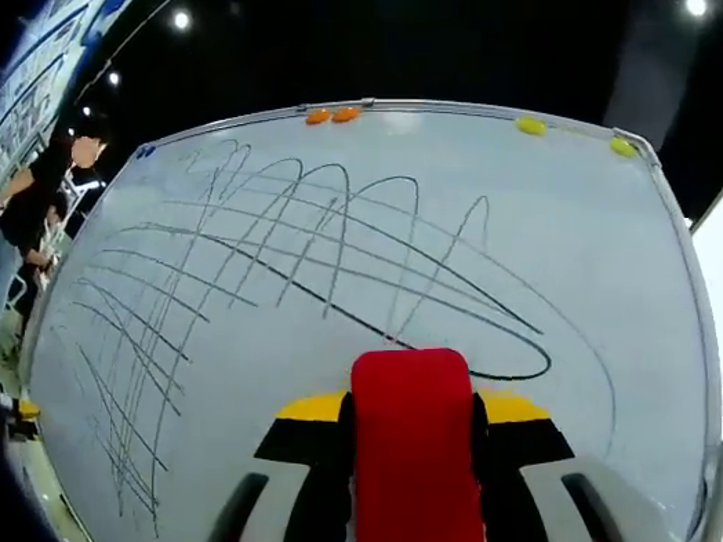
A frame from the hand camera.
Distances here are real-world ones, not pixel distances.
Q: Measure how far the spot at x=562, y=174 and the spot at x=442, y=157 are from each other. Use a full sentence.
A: In the real scene, the spot at x=562, y=174 and the spot at x=442, y=157 are separated by 9.9 cm, point to point.
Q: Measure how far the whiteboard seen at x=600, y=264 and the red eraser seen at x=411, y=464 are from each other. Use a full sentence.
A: In the real scene, the whiteboard seen at x=600, y=264 and the red eraser seen at x=411, y=464 are separated by 15.7 cm, point to point.
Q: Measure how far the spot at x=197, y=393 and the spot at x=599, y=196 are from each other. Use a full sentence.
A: In the real scene, the spot at x=197, y=393 and the spot at x=599, y=196 are separated by 31.1 cm, point to point.
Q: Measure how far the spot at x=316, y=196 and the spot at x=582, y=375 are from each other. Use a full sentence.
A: In the real scene, the spot at x=316, y=196 and the spot at x=582, y=375 are separated by 21.1 cm, point to point.
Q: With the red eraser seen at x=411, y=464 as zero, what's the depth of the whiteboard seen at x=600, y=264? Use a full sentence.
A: Taking the red eraser seen at x=411, y=464 as the reference, the whiteboard seen at x=600, y=264 is farther away by 4.8 cm.
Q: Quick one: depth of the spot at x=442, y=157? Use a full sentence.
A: The z-distance from the camera to the spot at x=442, y=157 is 21.4 cm.
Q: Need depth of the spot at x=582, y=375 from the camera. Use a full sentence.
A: The distance from the camera to the spot at x=582, y=375 is 10.7 cm.
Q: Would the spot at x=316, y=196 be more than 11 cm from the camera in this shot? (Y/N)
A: Y
